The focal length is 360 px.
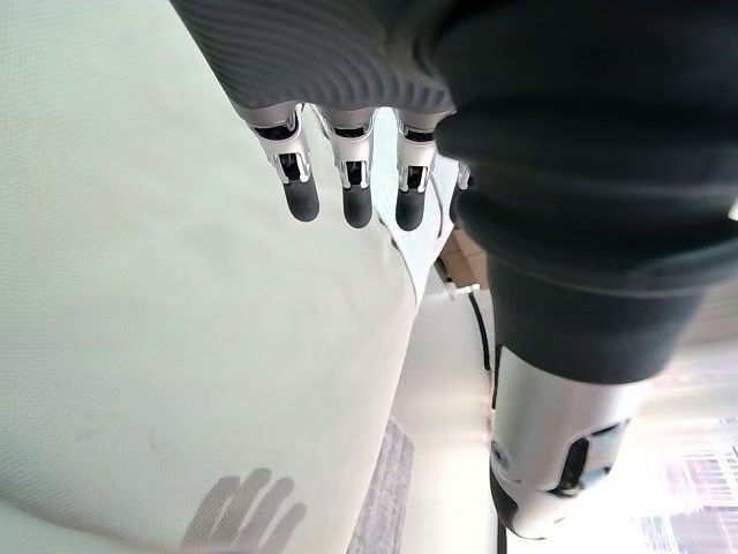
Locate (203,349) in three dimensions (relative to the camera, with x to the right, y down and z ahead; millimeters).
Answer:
(-133, 40, 272)

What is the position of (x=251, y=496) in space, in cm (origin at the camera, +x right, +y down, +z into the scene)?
(-10.2, 15.9, 28.6)

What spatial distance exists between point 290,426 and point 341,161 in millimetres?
255

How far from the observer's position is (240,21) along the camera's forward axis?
0.205ft

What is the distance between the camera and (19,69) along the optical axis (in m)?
0.20

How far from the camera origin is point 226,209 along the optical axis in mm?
309

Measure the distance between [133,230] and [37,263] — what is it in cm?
5.6

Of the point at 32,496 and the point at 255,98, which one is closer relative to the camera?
the point at 255,98

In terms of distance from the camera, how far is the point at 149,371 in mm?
240

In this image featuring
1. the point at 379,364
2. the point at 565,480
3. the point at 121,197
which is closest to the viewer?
the point at 565,480

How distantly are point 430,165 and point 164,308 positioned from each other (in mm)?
213

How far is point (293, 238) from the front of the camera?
37.1 centimetres

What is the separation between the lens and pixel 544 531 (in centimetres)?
7.6

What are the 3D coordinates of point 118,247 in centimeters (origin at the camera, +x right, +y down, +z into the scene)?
(-17.1, -3.2, 23.5)

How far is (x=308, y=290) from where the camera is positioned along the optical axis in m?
0.38

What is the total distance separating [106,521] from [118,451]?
46 mm

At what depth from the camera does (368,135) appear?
13.5cm

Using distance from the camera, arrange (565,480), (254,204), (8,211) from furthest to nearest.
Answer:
(254,204), (8,211), (565,480)

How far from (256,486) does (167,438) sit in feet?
0.28

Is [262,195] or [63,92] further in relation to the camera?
[262,195]

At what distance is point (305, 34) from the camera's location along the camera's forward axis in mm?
62

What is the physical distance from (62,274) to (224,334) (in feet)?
0.35

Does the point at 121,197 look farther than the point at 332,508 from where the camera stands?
No
